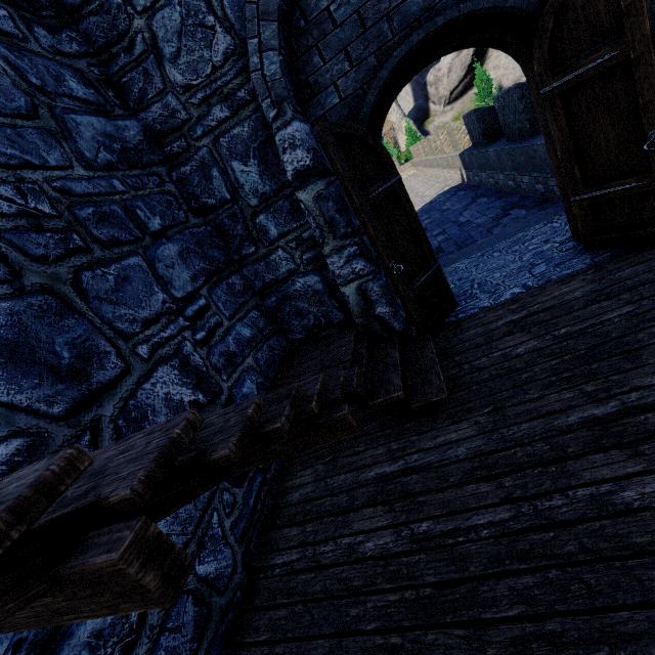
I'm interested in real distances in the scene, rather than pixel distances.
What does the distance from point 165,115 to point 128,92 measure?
0.38m

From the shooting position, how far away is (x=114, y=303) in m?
2.44

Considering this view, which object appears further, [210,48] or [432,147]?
[432,147]

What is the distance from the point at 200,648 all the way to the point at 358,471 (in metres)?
1.51

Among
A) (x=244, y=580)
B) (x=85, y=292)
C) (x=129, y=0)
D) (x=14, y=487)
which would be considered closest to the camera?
(x=14, y=487)

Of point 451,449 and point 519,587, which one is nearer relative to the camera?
point 519,587

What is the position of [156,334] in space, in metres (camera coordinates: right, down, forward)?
(-1.39, 0.05, 2.66)

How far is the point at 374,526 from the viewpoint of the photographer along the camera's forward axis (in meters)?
2.30

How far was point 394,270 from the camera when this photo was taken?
11.9ft

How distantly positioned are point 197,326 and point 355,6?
349 cm

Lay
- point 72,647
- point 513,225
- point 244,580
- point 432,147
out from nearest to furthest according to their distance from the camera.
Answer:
1. point 72,647
2. point 244,580
3. point 513,225
4. point 432,147

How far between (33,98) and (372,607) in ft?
14.1

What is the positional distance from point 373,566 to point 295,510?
933mm

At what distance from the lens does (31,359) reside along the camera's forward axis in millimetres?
1835

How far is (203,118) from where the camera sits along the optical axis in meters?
3.48

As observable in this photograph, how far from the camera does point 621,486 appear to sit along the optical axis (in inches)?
68.7

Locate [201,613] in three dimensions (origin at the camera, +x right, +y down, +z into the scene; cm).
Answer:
(-80, 182, 208)

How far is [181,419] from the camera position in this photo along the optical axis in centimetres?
112

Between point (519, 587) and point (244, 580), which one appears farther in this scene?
point (244, 580)

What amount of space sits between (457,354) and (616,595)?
224 centimetres

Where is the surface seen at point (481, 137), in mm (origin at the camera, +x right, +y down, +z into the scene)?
(4207, -5185, 8945)

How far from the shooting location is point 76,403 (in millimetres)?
1944

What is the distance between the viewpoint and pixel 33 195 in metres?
2.23
